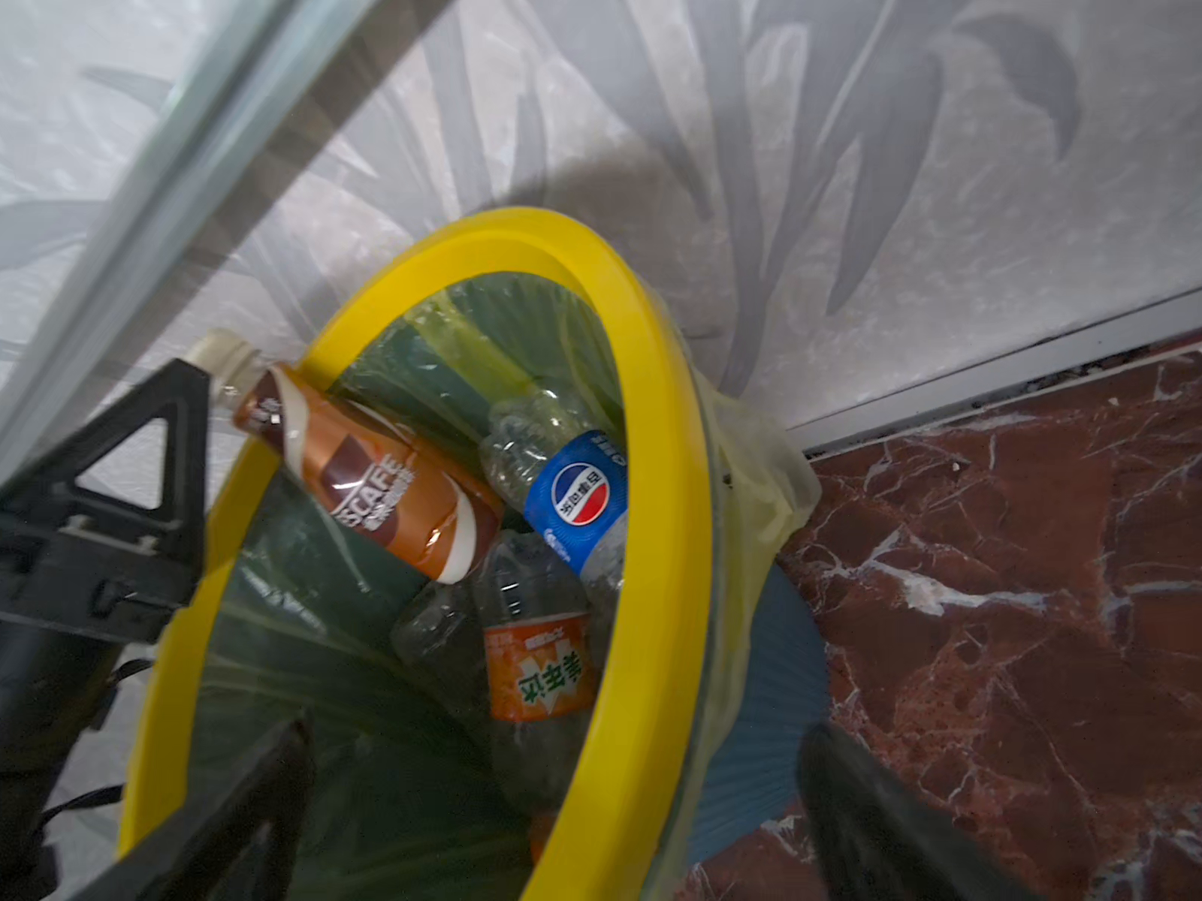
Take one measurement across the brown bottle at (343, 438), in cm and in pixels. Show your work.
True size ≈ 4.2 cm
Edge pixels: (311, 493), (363, 407)
Apparent size = √((363 - 311)² + (493 - 407)²) = 100 px
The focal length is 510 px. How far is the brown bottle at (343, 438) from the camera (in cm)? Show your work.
Distance from the camera = focal length · true size / apparent size = 510 · 4.2 / 100 = 21.4 cm
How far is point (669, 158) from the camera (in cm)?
24.6
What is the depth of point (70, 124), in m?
0.231
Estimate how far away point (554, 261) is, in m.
0.174
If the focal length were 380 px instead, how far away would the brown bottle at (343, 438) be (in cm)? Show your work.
Distance from the camera = focal length · true size / apparent size = 380 · 4.2 / 100 = 16.0 cm
